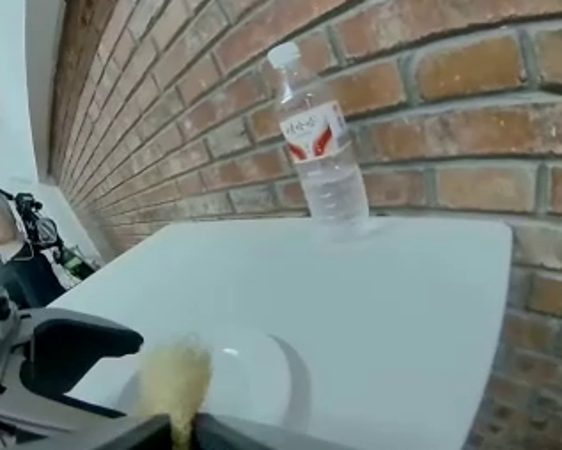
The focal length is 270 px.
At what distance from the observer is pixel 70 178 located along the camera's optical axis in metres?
1.470

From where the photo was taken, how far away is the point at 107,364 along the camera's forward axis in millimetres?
239

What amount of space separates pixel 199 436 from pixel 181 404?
0.049 feet

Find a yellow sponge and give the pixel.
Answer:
(176, 381)

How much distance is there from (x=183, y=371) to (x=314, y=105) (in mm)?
272

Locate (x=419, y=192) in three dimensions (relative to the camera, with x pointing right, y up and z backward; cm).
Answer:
(16.5, 4.2, -33.5)

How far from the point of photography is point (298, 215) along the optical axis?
472 mm

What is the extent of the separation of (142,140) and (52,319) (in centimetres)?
62.5

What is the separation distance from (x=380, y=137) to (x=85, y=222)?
2.358m

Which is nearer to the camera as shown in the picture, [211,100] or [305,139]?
[305,139]

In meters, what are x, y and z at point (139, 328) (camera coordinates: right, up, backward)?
(-0.178, -0.133, -0.293)

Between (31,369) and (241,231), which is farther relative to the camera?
(241,231)

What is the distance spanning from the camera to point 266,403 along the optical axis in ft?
0.536

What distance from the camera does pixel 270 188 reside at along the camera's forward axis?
482mm

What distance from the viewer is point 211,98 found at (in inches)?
17.77

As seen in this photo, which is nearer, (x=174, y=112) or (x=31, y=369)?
(x=31, y=369)

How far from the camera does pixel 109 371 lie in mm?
223

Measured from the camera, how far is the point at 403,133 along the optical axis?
316 millimetres
